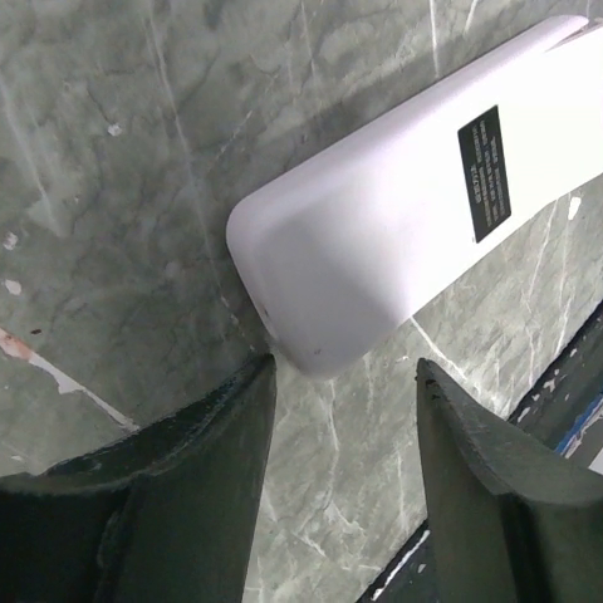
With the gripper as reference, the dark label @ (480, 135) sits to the right.
